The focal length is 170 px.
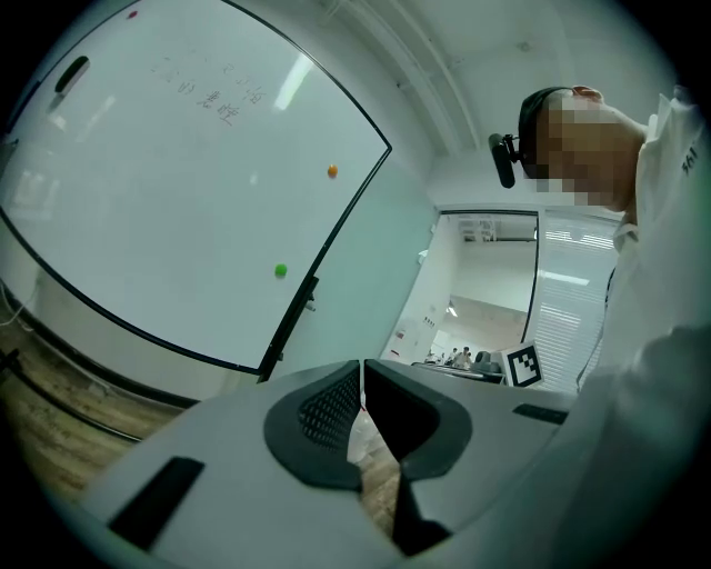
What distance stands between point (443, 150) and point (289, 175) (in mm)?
2419

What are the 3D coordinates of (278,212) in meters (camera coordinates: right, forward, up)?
(-0.178, 0.352, 0.158)

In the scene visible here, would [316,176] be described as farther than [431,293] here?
No

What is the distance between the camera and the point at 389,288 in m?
1.246

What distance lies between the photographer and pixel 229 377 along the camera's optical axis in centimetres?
78.7

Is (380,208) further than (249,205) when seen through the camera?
Yes

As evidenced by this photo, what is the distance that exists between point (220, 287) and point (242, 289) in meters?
0.049

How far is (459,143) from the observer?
153.4 centimetres

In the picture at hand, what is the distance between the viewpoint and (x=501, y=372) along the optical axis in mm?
167

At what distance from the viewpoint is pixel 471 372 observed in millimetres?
191

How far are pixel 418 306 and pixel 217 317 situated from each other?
6.575 feet

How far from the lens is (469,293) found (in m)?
2.545

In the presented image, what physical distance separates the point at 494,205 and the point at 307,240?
1.586 m

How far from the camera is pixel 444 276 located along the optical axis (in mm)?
2417

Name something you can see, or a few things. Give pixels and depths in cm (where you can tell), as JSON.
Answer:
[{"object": "green magnet", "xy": [279, 270], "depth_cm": 38.3}, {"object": "board", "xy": [168, 190]}]

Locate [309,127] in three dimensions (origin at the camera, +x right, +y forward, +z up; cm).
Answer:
(-12.0, 33.6, 40.0)

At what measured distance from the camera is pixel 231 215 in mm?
291

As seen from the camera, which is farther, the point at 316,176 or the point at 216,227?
the point at 316,176
